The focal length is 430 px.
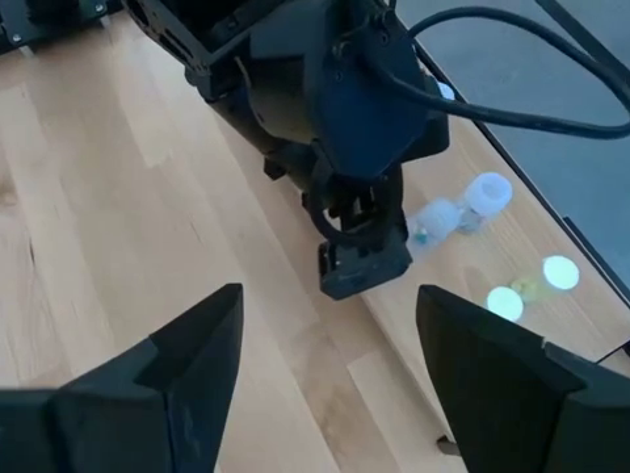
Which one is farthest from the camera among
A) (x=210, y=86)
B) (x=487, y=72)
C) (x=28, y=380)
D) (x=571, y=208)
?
(x=487, y=72)

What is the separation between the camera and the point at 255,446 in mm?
375

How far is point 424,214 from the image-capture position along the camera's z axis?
1.313 ft

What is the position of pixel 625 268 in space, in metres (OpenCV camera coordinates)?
(0.976, 0.101, 1.401)

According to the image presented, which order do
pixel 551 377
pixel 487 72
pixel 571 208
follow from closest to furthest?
pixel 551 377 → pixel 571 208 → pixel 487 72

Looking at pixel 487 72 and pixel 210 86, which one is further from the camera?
pixel 487 72

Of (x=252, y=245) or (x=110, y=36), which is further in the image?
(x=110, y=36)

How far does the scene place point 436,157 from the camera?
43.5 cm

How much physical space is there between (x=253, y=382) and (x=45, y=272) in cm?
24.7

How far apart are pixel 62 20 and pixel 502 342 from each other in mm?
639

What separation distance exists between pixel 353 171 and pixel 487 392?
129mm

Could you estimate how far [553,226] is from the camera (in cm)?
41.1

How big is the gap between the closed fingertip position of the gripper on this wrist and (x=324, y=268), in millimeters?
166

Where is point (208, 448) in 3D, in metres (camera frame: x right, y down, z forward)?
(-0.020, 0.040, 0.078)

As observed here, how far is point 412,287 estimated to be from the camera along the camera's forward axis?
38.6cm

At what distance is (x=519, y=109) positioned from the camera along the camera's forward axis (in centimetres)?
161.3

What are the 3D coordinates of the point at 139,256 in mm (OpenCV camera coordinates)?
(-184, 21, 432)

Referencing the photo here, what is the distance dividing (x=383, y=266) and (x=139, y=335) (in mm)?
271

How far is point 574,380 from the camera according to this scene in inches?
2.53

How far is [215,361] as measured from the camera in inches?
3.13

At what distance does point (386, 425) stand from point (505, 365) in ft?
1.14

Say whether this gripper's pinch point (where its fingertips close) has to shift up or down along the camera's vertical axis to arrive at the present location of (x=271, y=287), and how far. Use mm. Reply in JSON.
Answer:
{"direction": "down", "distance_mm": 33}

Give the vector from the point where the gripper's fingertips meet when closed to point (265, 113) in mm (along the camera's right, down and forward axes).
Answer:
(-27, -78, 95)

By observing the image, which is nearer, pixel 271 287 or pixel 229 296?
pixel 229 296

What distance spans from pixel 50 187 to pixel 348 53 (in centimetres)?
42.1

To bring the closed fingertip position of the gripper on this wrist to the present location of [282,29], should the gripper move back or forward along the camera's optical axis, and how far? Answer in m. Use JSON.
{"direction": "forward", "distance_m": 0.068}

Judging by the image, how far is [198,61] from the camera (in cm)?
21.1
